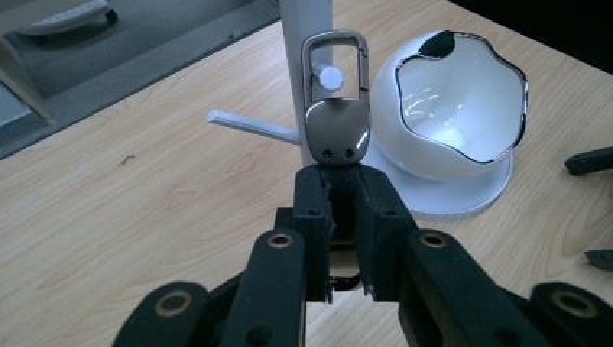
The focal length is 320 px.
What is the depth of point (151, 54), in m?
1.512
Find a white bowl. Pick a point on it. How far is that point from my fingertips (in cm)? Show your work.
Where the fingertips would meet: at (333, 194), depth: about 11.4 cm
White bowl: at (450, 90), depth: about 31.8 cm
Ahead = object depth - fingertip depth = 31.8 - 11.4 = 20.4 cm
Right of the fingertips: about 13.6 cm
Down from the fingertips: about -9.2 cm
Distance = sqrt(ahead^2 + right^2 + down^2) = sqrt(20.4^2 + 13.6^2 + (-9.2)^2) = 26.2 cm
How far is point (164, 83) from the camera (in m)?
0.422
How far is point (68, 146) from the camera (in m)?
0.369
